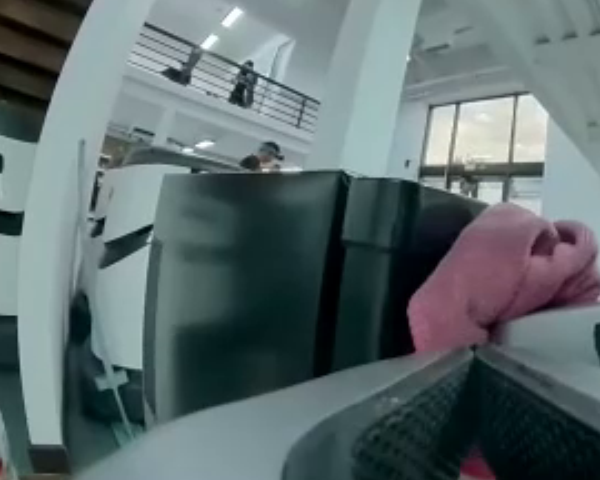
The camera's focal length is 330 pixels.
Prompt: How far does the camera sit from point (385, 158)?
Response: 124 cm

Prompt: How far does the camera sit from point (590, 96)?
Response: 226 cm

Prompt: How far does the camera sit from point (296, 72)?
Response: 701 cm

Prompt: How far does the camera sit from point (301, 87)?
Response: 709 cm

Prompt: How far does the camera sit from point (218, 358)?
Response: 24 cm

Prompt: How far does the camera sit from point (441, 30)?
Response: 497 cm

